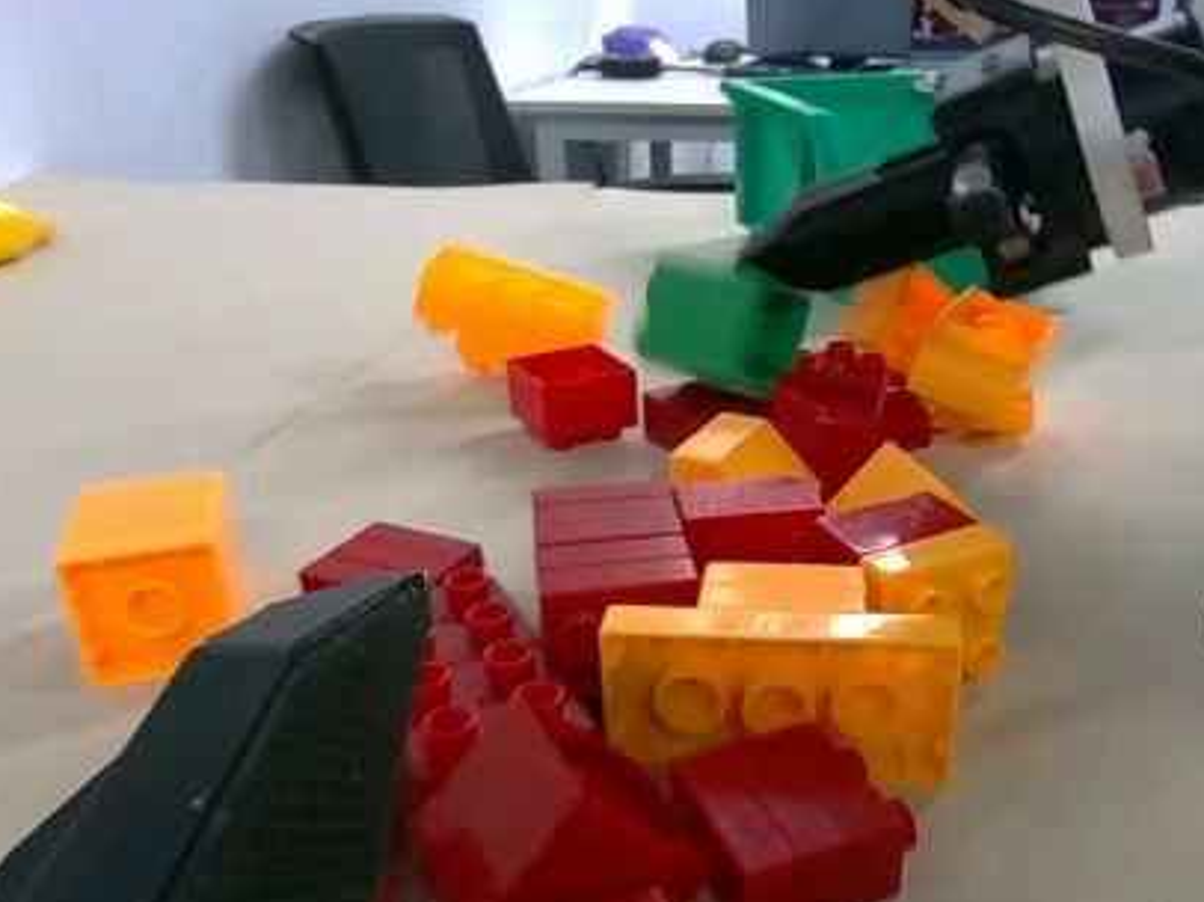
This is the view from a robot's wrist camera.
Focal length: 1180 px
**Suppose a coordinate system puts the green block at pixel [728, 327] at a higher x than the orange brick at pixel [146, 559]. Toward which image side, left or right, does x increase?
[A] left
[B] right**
B

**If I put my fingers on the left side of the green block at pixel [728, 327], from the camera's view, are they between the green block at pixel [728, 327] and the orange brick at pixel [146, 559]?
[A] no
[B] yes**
B

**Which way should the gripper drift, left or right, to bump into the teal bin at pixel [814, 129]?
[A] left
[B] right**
B

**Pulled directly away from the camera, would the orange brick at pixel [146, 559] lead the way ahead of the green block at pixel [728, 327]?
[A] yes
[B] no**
B

